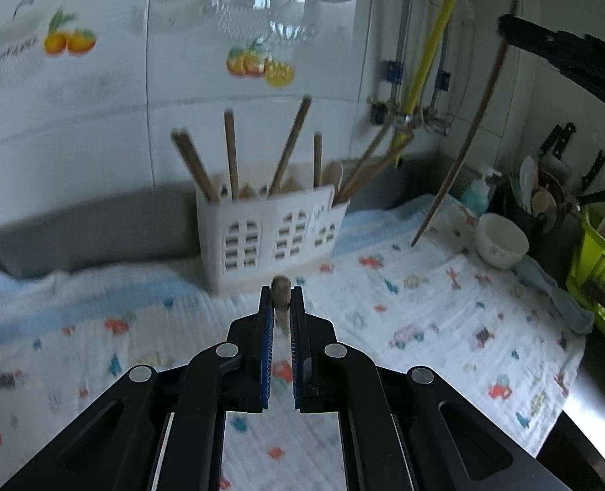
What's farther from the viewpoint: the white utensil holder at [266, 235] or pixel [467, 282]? Pixel [467, 282] is farther.
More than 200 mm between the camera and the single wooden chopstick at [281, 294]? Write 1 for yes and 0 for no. 0
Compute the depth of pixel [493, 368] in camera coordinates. Pixel [493, 368] sits about 288 mm away.
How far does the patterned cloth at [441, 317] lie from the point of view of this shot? Its depth is about 360 mm.
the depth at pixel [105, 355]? Maybe 241 mm.
